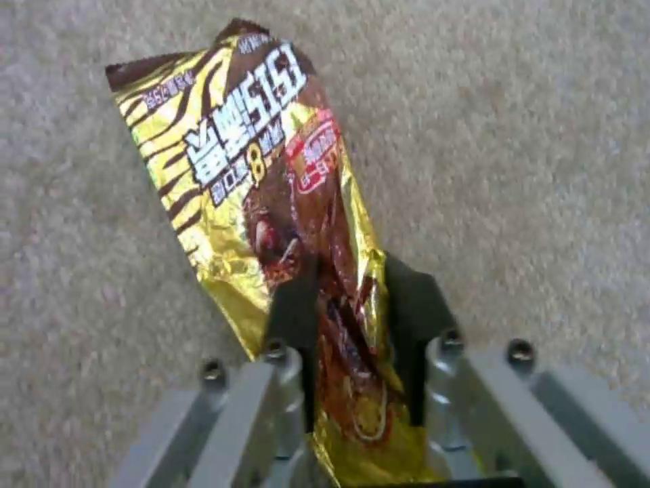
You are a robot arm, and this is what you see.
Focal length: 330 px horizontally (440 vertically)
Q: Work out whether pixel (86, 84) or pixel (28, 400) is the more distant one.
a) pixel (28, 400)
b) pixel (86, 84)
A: b
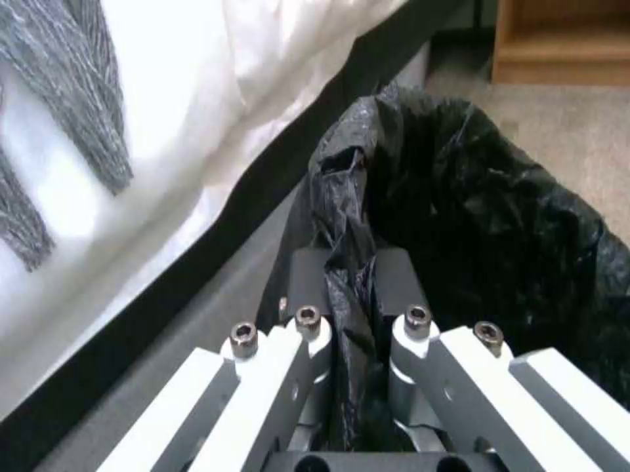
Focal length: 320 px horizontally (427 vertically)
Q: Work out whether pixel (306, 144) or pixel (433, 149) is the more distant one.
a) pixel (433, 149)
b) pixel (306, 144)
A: b
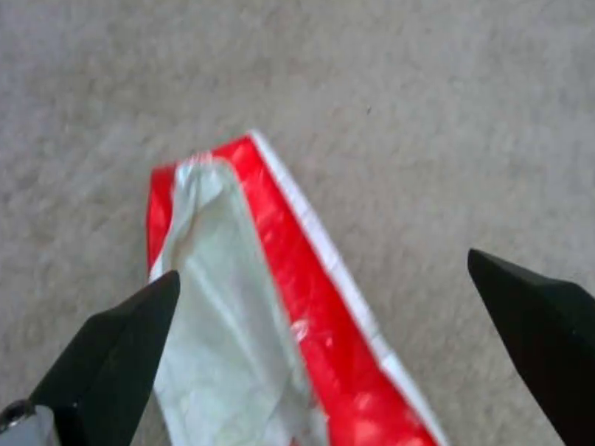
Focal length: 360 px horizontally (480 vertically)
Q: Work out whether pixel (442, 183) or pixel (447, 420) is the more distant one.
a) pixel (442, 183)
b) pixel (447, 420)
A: a
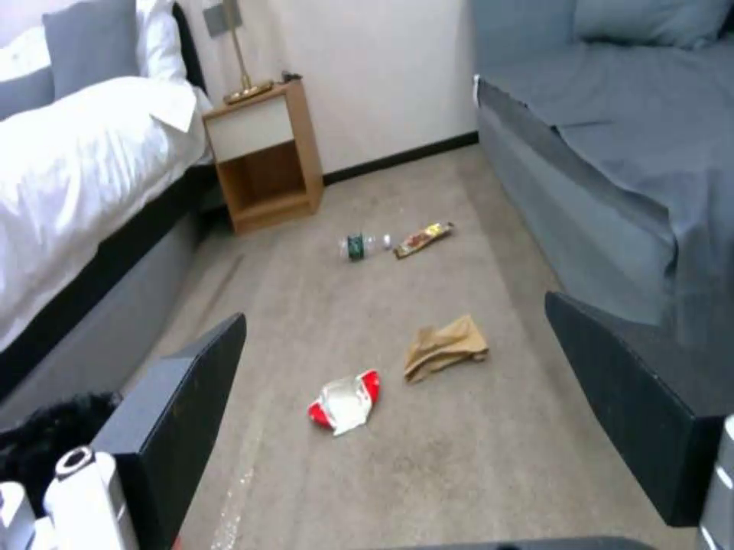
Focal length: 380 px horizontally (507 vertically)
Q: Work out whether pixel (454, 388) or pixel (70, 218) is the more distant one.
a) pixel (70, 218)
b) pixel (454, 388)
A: a
